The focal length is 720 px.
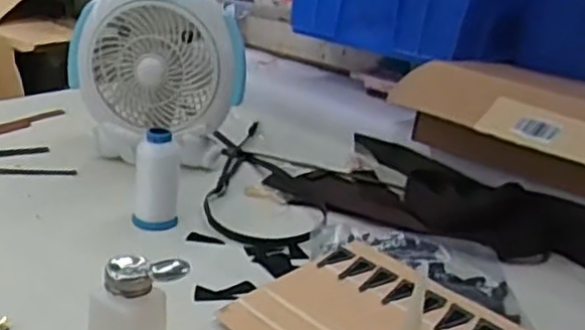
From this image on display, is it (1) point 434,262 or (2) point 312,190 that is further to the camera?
(2) point 312,190

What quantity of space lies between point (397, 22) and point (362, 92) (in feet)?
0.419

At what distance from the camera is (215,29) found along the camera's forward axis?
1005 mm

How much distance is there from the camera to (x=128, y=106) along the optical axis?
1.068 metres

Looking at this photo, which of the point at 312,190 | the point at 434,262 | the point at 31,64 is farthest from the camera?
the point at 31,64

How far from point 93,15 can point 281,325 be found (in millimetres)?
557

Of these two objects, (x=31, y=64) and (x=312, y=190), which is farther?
(x=31, y=64)

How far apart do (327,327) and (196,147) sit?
435 millimetres

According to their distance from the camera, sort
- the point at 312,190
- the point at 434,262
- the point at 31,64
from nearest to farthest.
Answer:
1. the point at 434,262
2. the point at 312,190
3. the point at 31,64

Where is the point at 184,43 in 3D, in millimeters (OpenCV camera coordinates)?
(-151, -167, 1015)

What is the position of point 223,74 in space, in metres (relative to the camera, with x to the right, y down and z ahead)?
(-0.099, -0.124, 1.031)

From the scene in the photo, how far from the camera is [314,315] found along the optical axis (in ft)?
2.452

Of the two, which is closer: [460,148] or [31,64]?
[460,148]

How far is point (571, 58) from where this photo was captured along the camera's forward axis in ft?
4.171

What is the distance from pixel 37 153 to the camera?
1098 mm

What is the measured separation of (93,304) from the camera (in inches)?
22.56

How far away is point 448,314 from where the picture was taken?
2.477ft

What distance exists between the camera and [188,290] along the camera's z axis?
0.768 metres

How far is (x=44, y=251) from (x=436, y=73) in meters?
0.585

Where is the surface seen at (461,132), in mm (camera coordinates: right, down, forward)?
(222, -40, 1068)

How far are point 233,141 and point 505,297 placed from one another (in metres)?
0.529

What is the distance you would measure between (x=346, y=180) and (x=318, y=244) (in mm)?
230

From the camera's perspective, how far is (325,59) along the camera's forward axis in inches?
58.86
